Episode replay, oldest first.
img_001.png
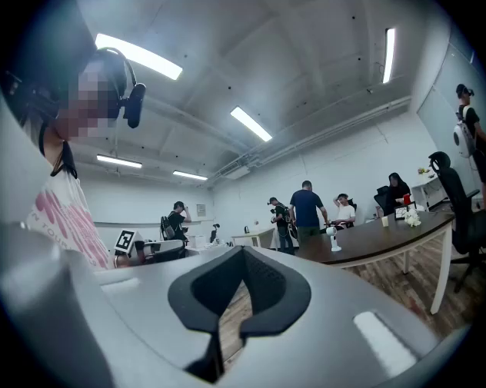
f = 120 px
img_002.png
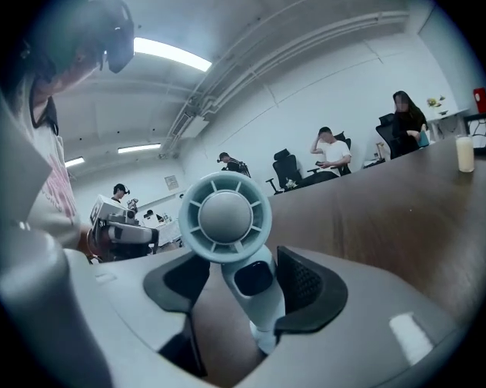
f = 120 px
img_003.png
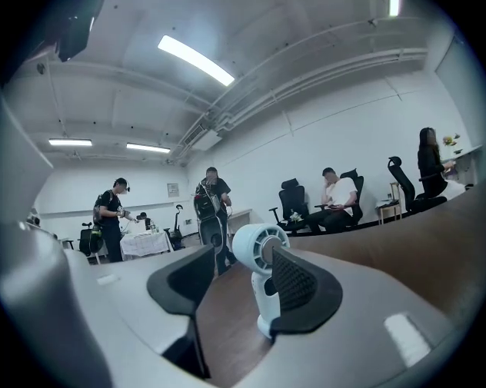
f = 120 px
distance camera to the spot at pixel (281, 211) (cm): 238
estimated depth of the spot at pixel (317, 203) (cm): 192
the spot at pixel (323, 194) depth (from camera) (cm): 165
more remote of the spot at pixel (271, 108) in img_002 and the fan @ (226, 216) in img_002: spot at pixel (271, 108) in img_002
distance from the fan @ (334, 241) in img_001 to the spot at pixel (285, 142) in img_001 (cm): 343
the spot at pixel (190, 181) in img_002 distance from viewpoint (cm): 463
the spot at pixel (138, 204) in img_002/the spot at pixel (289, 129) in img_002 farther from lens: spot at pixel (138, 204) in img_002
